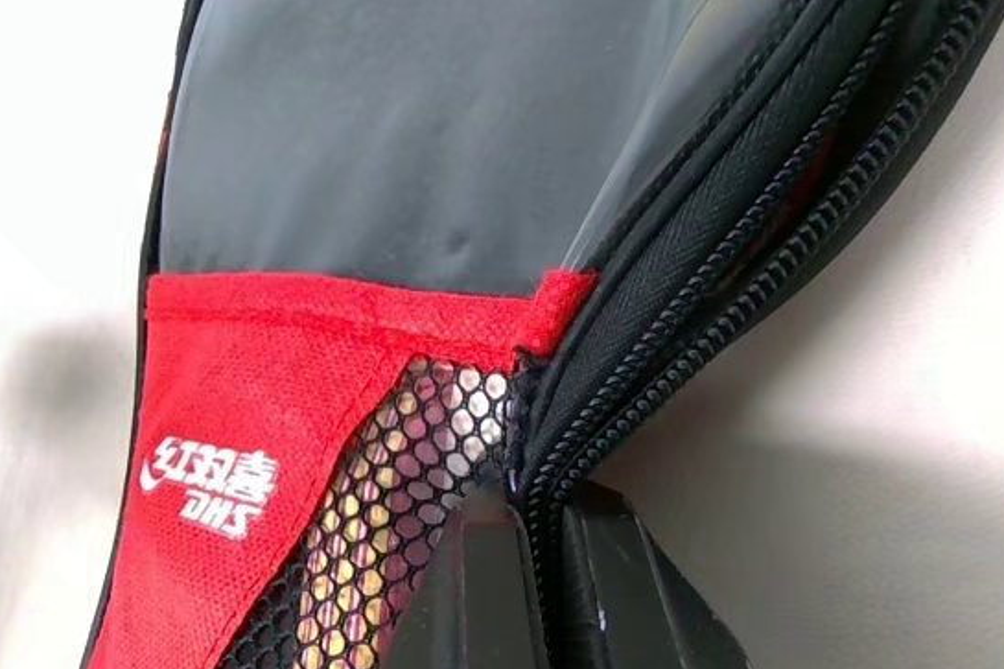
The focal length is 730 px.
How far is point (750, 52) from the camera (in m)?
0.075
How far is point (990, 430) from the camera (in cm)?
8.5
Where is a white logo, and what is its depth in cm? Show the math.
Pixel: (231, 483)
Edge pixels: (189, 521), (220, 448)
Apparent size = sqrt((220 - 189)^2 + (521 - 448)^2) = 79 px
Actual size: about 1.5 cm
Distance from the camera = focal length * actual size / apparent size = 730 * 1.5 / 79 = 13.9 cm
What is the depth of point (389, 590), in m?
0.101
